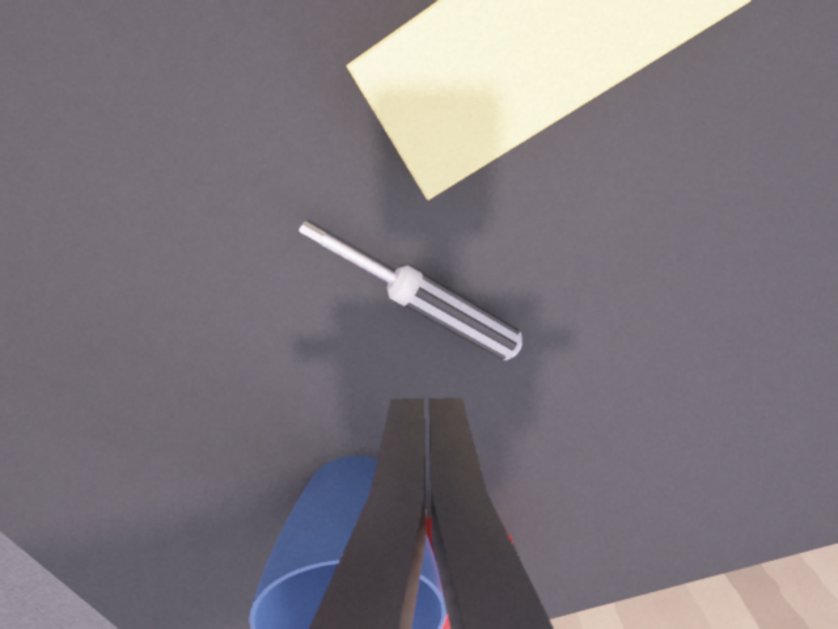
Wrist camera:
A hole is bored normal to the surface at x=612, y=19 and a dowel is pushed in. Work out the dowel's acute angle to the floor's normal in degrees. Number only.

0

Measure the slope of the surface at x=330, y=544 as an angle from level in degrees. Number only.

85

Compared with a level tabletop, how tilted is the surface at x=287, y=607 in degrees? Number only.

80

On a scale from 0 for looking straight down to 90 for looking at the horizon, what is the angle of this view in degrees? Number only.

29

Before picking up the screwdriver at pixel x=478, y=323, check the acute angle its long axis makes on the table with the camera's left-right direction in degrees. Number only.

34

